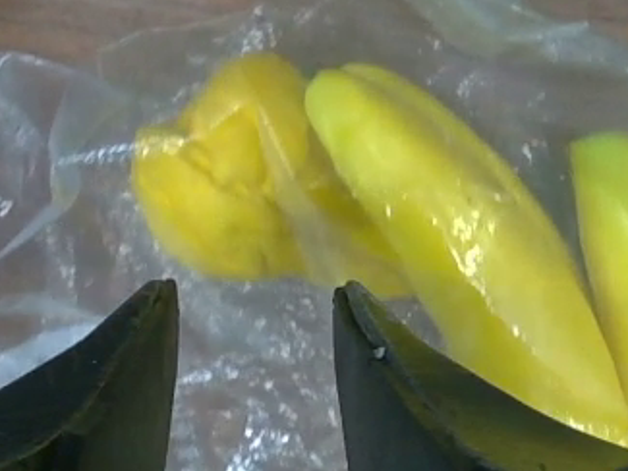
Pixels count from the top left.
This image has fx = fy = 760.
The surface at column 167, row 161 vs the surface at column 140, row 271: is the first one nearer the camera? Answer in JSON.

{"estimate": true}

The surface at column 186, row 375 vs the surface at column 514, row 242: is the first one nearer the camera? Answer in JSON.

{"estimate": false}

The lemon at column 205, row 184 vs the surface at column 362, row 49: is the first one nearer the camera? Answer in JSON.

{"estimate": true}

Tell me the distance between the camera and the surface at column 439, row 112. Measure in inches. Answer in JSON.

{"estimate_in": 7.3}

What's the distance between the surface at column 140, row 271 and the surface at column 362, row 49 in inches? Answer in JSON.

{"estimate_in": 4.1}

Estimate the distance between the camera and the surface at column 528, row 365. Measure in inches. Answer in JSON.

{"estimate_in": 6.8}

